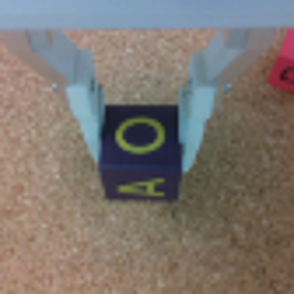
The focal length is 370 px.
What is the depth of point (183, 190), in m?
0.247
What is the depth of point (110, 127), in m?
0.183
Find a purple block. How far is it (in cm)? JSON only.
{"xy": [141, 152], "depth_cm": 17.7}
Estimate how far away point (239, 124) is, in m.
0.264
